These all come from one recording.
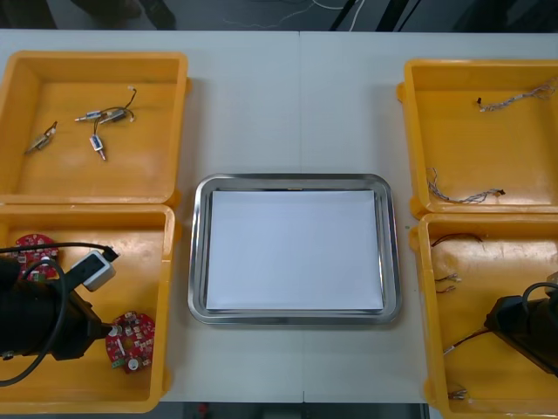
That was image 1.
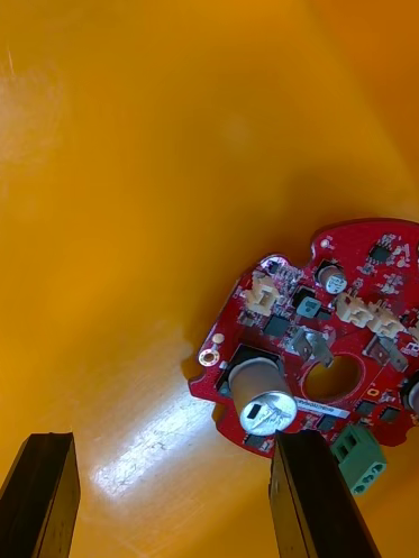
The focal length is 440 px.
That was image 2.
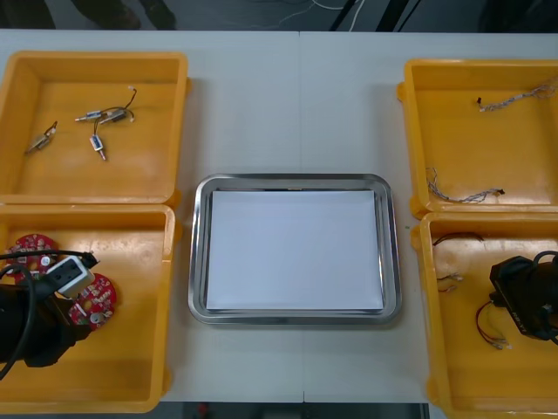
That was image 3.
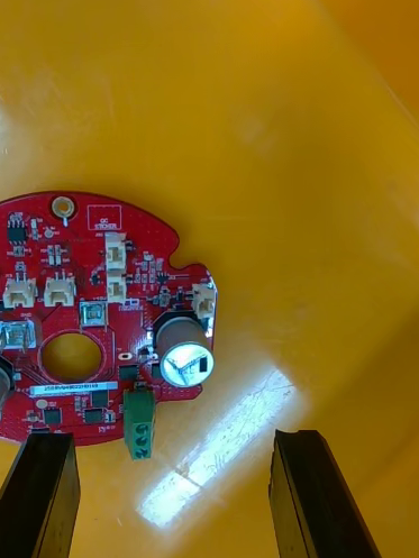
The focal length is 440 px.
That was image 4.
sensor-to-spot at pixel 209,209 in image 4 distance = 144 mm
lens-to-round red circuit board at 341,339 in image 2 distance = 135 mm
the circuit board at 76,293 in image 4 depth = 131 mm
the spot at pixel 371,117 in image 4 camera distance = 147 mm
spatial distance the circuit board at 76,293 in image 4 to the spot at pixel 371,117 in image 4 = 112 mm
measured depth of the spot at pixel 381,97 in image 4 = 145 mm
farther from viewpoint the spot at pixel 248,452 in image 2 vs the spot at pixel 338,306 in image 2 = the spot at pixel 248,452 in image 2
